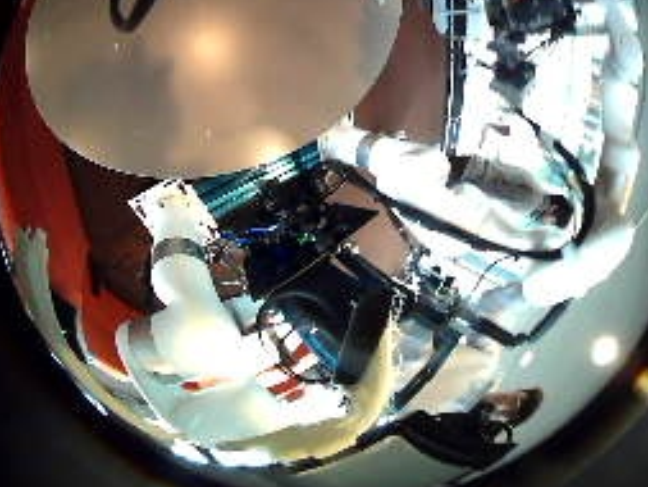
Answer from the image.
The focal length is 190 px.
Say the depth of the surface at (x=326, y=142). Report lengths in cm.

Estimated at 46.3 centimetres.

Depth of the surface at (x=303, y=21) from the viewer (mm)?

180 millimetres, roughly.

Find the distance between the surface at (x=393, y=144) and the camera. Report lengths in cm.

Roughly 35.1 centimetres from the viewpoint.

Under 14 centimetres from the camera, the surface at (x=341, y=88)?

nope

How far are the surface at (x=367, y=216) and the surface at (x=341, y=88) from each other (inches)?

Around 12.8 inches, point to point.

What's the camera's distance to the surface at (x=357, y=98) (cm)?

About 35.7 centimetres from the camera.

